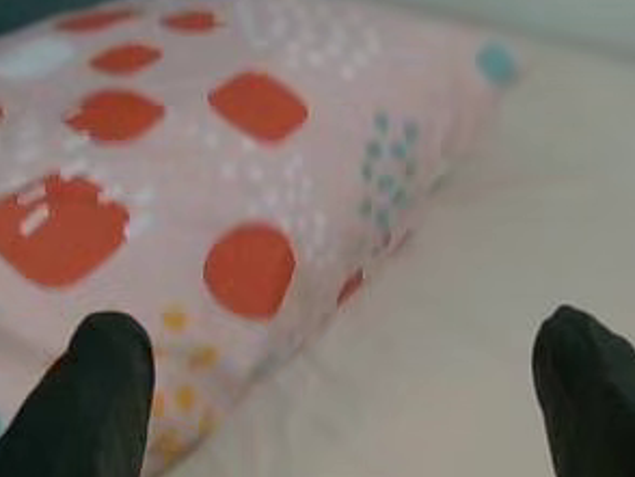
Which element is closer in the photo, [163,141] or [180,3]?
[163,141]

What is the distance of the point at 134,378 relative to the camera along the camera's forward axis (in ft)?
0.307

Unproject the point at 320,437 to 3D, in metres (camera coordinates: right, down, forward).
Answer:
(0.001, 0.115, 0.517)

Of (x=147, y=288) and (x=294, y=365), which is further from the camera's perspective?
(x=294, y=365)

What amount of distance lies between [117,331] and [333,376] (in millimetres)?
468

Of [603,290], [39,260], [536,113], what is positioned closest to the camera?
[39,260]

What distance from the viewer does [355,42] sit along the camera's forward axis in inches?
25.18

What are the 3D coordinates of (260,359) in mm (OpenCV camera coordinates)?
(-32, 67, 497)

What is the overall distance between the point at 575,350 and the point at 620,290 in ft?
1.861

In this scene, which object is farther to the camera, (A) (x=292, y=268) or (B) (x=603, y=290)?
(B) (x=603, y=290)

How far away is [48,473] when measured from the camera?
7.3 cm

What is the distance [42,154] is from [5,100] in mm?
65

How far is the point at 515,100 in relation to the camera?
83.7 cm

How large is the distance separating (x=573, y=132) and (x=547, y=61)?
125 millimetres

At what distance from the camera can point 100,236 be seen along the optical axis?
0.446 m

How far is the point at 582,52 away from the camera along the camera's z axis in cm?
92.7

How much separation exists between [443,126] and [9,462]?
0.604m

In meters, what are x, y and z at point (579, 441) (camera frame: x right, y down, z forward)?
(0.027, 0.021, 0.093)

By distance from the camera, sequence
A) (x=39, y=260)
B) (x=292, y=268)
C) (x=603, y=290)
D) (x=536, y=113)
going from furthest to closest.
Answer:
(x=536, y=113), (x=603, y=290), (x=292, y=268), (x=39, y=260)

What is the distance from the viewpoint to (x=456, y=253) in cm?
66.6

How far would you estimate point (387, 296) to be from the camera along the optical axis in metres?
0.623

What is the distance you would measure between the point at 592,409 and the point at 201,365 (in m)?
0.376

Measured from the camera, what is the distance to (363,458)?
0.505 metres
